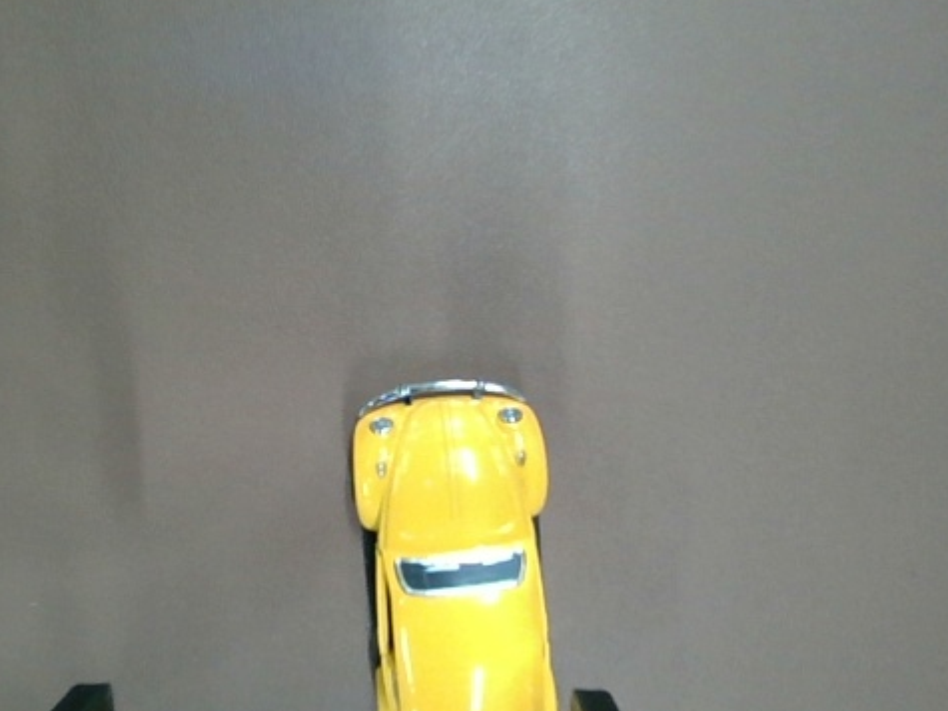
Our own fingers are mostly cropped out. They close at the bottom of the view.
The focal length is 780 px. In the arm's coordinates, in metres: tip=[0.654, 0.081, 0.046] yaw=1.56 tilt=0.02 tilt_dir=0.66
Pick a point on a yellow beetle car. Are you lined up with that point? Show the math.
Yellow beetle car: pixel (456, 604)
Where the gripper would land: (356, 620)
Error right in the picture: about 0.024 m
Error up in the picture: about 0.017 m
Picture right, in the arm's axes = (cos(yaw), sin(yaw)) = (cos(1.56), sin(1.56)) = (0.011, 1.000)
Picture up, in the arm's axes = (-sin(yaw), cos(yaw)) = (-1.000, 0.011)
Move = error right * picture right + error up * picture up = 0.024 * (0.011, 1.000) + 0.017 * (-1.000, 0.011) = (-0.017, 0.024) m
Target = tip + move = (0.654, 0.081) + (-0.017, 0.024) = (0.637, 0.105) m
Length of the move = sqrt((-0.017)^2 + 0.024^2) = 0.029 m
Lined up (within 0.02 m)? 0.029 >= 0.02, so no
